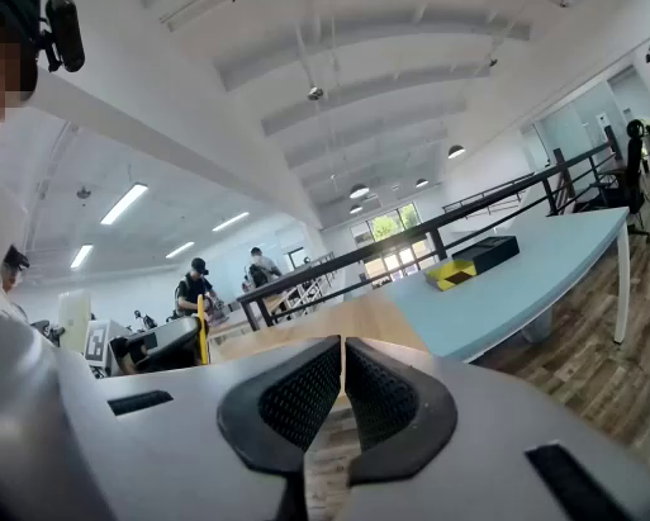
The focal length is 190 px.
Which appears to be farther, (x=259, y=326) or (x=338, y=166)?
(x=338, y=166)

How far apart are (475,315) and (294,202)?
4.286 m

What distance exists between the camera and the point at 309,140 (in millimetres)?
4030

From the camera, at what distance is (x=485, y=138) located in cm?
382.5

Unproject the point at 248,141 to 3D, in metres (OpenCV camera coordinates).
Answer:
(-1.148, -1.712, 2.430)

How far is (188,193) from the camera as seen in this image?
3806 millimetres

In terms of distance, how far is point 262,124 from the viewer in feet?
10.427

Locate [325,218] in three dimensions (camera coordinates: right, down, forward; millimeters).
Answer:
(-11, -1522, 6893)

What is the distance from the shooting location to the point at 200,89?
1.343m

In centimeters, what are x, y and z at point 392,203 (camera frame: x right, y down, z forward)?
(239.5, -203.0, 640.1)

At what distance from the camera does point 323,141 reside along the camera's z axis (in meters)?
4.229

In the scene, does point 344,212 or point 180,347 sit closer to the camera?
point 180,347

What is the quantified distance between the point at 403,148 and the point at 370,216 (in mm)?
2555

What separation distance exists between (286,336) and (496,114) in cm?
664.1

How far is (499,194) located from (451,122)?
18.247ft

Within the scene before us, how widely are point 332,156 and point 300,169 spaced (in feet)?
3.168

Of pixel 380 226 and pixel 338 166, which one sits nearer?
pixel 338 166

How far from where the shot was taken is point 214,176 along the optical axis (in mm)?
1715

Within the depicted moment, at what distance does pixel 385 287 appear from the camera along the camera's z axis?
3.732 ft

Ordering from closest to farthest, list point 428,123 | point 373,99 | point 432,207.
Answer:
point 373,99 < point 428,123 < point 432,207

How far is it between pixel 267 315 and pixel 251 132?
2765 millimetres

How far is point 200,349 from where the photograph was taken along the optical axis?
0.720 ft

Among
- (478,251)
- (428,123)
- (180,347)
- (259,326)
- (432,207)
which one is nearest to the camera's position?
(180,347)
